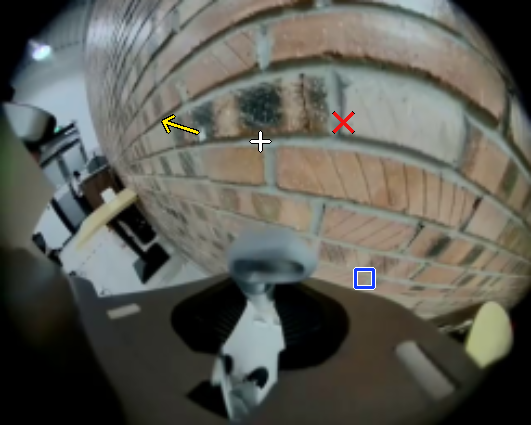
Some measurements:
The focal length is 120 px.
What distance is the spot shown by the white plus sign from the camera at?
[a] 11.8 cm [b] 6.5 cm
a
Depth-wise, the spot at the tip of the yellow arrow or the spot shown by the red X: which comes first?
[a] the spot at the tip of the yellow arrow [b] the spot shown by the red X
b
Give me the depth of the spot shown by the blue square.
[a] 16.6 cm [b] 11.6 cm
a
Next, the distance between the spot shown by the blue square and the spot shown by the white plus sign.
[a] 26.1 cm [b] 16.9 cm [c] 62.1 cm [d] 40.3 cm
a
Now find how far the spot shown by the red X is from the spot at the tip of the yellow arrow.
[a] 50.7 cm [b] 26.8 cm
b
